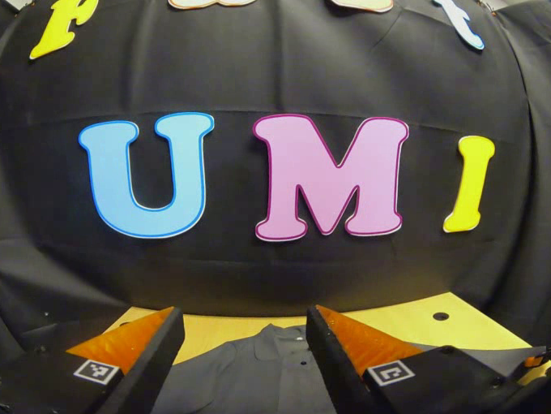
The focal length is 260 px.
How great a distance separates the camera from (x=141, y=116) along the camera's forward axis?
48.4cm

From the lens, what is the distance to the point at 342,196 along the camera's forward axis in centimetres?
54.9

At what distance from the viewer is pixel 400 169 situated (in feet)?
1.775

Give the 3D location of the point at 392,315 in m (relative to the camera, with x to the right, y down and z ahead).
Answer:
(0.364, 0.375, 0.673)

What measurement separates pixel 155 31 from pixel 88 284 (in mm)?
853

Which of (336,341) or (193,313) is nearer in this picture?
(336,341)

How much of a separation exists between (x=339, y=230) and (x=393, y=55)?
19.61 inches

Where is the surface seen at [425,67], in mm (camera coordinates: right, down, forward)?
(394, -384, 484)

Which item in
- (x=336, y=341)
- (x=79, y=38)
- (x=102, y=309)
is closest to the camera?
(x=336, y=341)

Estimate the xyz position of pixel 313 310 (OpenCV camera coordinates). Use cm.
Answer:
(2.4, 7.0, 14.2)

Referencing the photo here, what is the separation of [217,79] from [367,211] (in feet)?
1.525

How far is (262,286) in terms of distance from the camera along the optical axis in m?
0.636

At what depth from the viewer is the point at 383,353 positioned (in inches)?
3.34

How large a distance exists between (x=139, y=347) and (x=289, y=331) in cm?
65.4

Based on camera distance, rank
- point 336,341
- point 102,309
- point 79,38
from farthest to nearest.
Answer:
point 102,309
point 79,38
point 336,341

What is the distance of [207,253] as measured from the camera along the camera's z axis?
0.583 m

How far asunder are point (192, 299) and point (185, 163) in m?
0.437

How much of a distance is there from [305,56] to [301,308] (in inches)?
28.49

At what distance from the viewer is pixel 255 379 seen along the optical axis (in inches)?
17.74

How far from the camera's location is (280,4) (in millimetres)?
441

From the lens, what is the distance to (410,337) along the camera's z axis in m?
0.554

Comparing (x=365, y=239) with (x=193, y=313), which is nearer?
(x=365, y=239)

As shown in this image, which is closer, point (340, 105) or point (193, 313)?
point (340, 105)
